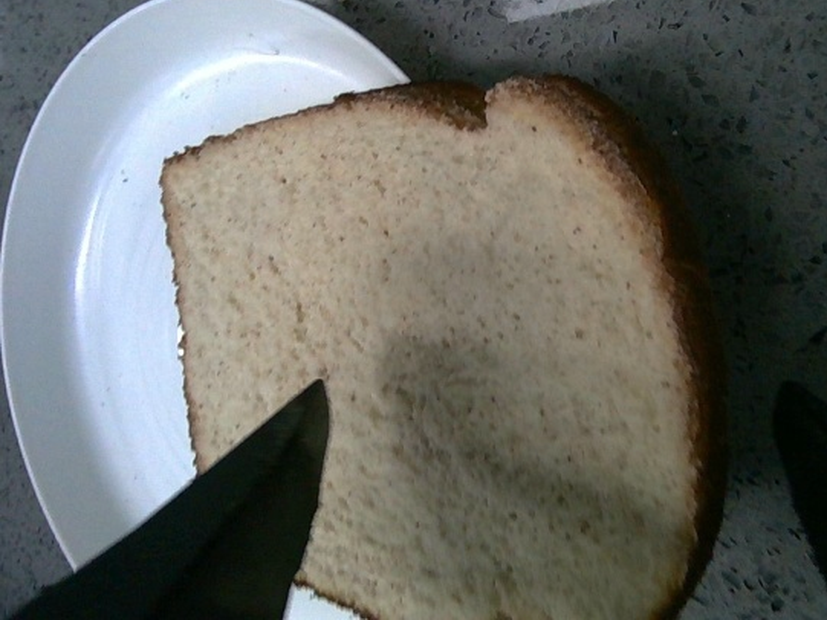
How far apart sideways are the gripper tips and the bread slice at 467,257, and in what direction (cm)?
1.2 centimeters left
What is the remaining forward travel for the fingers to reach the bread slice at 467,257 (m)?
0.013 meters
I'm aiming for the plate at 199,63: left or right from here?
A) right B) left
B) left
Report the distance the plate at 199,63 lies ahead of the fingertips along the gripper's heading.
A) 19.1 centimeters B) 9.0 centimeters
B) 9.0 centimeters
